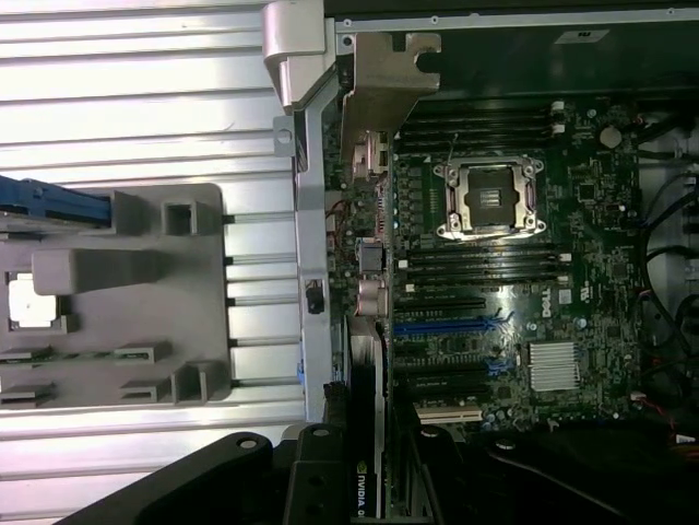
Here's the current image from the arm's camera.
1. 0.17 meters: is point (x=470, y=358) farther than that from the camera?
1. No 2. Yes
2. Yes
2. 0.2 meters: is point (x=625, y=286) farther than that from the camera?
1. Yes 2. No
1. Yes
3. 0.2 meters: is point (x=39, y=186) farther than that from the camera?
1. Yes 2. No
1. Yes
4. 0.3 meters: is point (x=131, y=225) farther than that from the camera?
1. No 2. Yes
2. Yes
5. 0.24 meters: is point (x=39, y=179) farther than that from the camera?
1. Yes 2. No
1. Yes
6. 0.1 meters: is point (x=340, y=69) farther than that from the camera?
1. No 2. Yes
2. Yes
